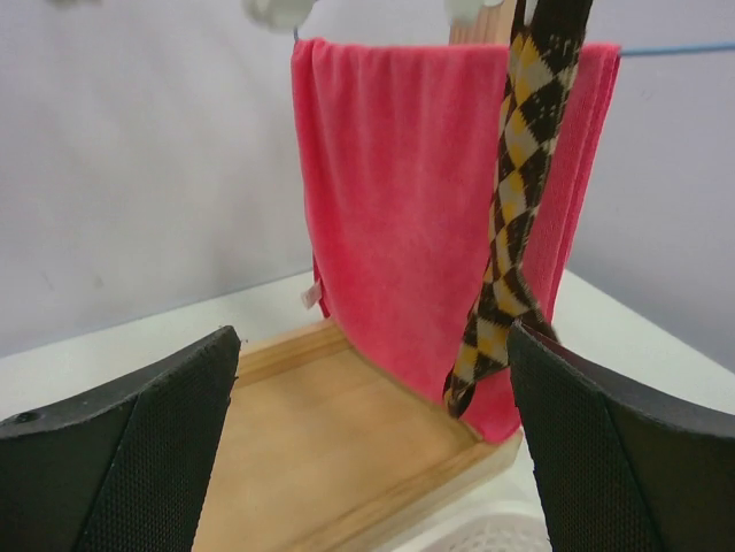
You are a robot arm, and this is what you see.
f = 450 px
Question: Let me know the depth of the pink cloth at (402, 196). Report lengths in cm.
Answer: The distance between the lens and the pink cloth at (402, 196) is 36.5 centimetres.

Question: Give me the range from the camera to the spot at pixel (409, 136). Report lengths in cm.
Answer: Looking through the camera, the spot at pixel (409, 136) is about 33.8 centimetres away.

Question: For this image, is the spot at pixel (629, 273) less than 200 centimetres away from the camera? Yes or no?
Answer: Yes.

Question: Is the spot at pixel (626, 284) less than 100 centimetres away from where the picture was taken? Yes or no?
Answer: Yes.

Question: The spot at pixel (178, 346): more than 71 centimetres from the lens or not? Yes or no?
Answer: No.

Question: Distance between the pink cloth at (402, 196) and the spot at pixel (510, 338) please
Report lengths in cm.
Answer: The pink cloth at (402, 196) and the spot at pixel (510, 338) sit about 23.7 centimetres from each other.

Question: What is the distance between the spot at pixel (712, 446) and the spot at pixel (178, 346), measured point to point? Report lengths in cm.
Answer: The straight-line distance between the spot at pixel (712, 446) and the spot at pixel (178, 346) is 59.1 centimetres.

